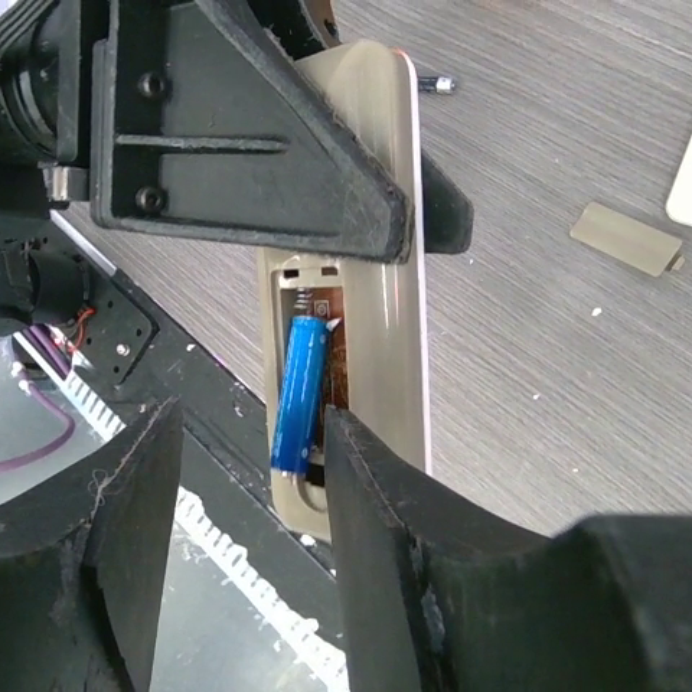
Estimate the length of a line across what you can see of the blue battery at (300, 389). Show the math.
Physical span ≈ 4.2 cm
Endpoints: (288, 472), (312, 318)
Apparent span = √((312 − 288)² + (472 − 318)²) = 156 px
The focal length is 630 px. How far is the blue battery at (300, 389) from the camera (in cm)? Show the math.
Distance from the camera = focal length × physical span / apparent span = 630 × 4.2 / 156 = 17.0 cm
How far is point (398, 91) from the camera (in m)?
0.144
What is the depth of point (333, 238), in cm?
14.2
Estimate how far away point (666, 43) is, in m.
0.353
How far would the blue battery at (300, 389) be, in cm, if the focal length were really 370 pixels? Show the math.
Distance from the camera = focal length × physical span / apparent span = 370 × 4.2 / 156 = 10.0 cm
